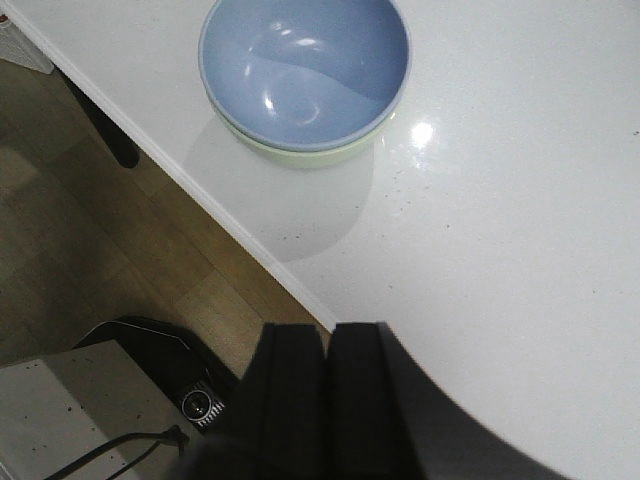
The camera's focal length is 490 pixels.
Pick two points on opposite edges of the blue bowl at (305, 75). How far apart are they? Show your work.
Physical span: about 12.8 cm
Opposite edges: (201, 76), (406, 76)
Span in pixels = 406 - 201 = 205 px
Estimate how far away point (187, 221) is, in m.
1.195
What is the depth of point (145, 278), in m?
1.148
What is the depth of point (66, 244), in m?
1.178
